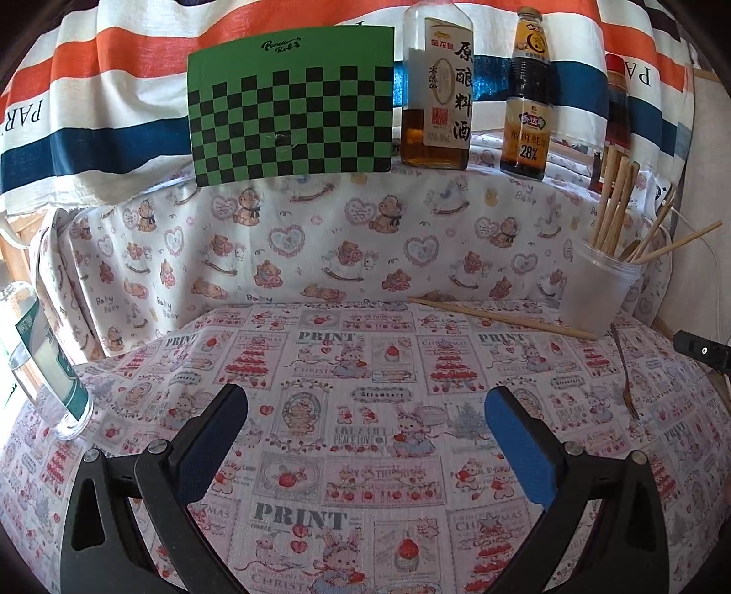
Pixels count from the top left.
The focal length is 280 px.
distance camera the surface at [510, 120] 24.6 centimetres
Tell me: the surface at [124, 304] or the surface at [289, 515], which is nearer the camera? the surface at [289, 515]
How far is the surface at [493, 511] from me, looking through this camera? 12.1 centimetres
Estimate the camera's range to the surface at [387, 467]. 15.4 centimetres
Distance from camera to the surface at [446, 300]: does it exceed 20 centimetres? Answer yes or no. yes
